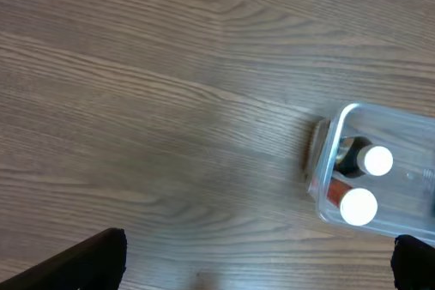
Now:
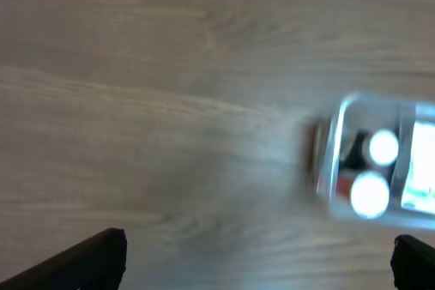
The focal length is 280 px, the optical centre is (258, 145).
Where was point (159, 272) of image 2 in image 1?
[148, 250]
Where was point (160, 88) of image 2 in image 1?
[161, 70]
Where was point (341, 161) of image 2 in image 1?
[335, 165]
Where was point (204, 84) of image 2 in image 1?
[207, 70]
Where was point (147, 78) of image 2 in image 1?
[148, 58]
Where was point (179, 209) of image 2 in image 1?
[172, 193]
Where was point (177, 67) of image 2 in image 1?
[180, 49]
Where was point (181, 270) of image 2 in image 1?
[170, 250]
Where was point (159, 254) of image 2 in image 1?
[149, 233]
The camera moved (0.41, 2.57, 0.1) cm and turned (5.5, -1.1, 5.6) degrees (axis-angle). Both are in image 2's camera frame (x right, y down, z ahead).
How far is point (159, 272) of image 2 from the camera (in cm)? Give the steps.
In image 1: (148, 250)
Lens distortion: small
Without the rotation = (148, 250) rotated by (-5.5, 1.1, -5.6) degrees = (162, 292)
Disparity in y = 292 − 272 = 20 px
Pixels from centre = 292 − 145 = 147 px
Depth = (focal length × move down − pixels from centre × move ahead) ÷ disparity = (280 × 2.57 − 147 × 0.1) ÷ 20 = (719.6 − 14.7) ÷ 20 = 704.9 ÷ 20 = 35.2 cm
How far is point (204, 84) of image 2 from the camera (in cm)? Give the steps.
In image 1: (207, 70)
Lens distortion: small
Without the rotation = (207, 70) rotated by (-5.5, 1.1, -5.6) degrees = (208, 103)
Disparity in y = 103 − 84 = 19 px
Pixels from centre = 103 − 145 = -42 px
Depth = (focal length × move down − pixels from centre × move ahead) ÷ disparity = (280 × 2.57 − (-42) × 0.1) ÷ 19 = (719.6 − (-4.2)) ÷ 19 = 723.8 ÷ 19 = 38.1 cm
